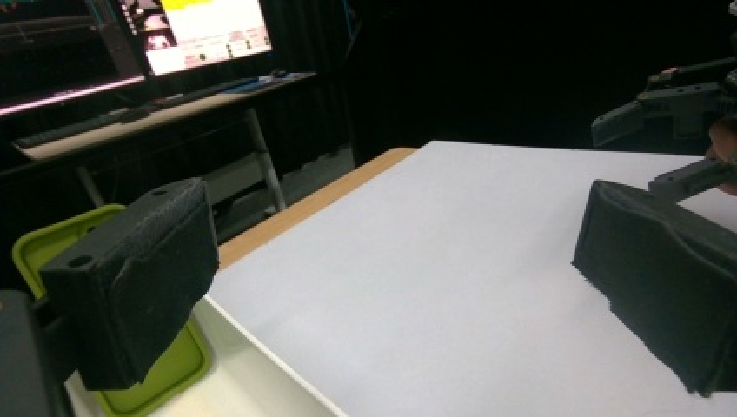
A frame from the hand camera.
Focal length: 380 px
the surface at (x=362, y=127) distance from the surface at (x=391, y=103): 16 cm
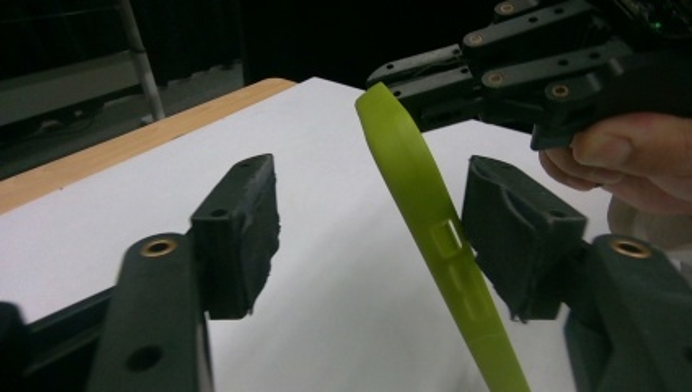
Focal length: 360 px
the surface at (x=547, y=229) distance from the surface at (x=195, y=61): 257 cm
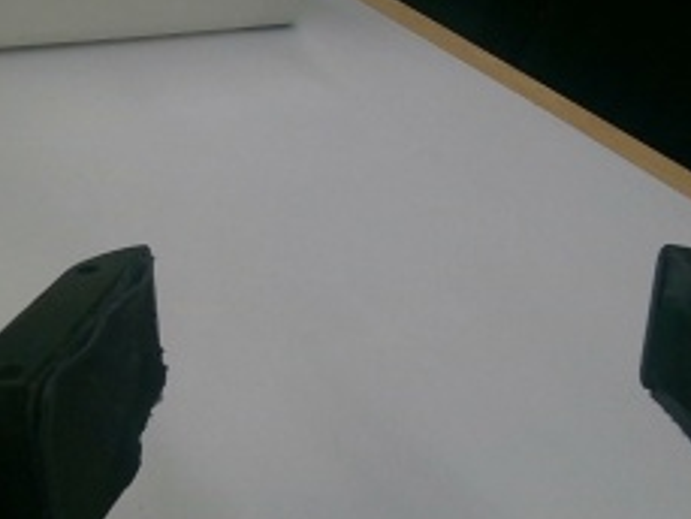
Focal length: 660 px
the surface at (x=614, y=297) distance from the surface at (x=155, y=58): 26 cm
